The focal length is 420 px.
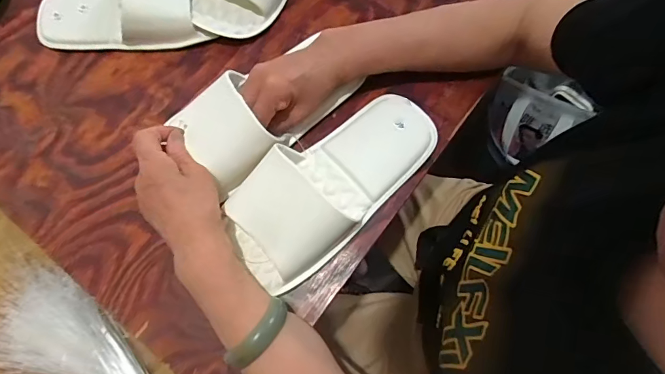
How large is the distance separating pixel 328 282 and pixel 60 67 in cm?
40.2

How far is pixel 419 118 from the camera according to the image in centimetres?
42.9

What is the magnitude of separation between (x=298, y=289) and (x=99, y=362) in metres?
0.218

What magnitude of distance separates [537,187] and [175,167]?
29.5 centimetres

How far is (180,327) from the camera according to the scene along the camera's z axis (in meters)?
0.395

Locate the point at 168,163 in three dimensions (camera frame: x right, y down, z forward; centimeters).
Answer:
(-14.2, -2.0, 36.2)

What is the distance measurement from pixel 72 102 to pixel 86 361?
0.928 feet

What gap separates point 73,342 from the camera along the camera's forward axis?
0.428 meters

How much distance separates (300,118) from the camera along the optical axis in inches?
16.39

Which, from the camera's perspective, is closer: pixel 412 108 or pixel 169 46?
pixel 412 108

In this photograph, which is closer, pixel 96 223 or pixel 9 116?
pixel 96 223

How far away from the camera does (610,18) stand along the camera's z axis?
342mm

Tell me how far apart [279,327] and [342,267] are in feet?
0.283

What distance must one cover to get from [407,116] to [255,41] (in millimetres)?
196

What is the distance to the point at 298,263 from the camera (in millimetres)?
384

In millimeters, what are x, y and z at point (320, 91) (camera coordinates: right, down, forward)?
(-12, -92, 403)

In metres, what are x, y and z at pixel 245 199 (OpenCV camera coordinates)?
(-0.077, 0.011, 0.372)

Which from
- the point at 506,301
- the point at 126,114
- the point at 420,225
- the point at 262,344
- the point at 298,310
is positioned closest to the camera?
the point at 506,301

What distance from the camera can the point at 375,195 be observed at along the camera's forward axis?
0.416 metres

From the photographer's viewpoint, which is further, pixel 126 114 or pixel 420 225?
pixel 420 225

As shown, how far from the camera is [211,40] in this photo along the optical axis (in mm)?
479

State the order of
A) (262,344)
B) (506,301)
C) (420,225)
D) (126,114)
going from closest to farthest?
(506,301), (262,344), (126,114), (420,225)

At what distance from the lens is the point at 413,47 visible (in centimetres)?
41.2
